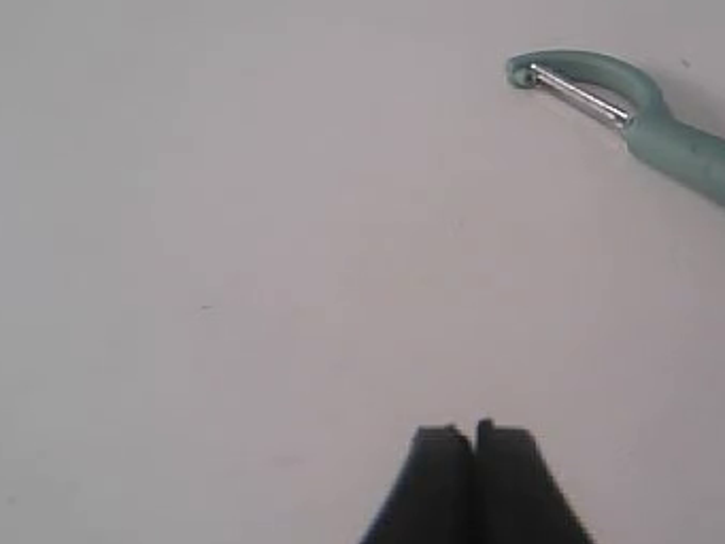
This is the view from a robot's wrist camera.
Operator: Camera view: the peeler left or right of the gripper?
Robot: right
Operator: From the fingertips, how far forward (along the gripper axis) is the peeler?
Robot: 21.5 centimeters
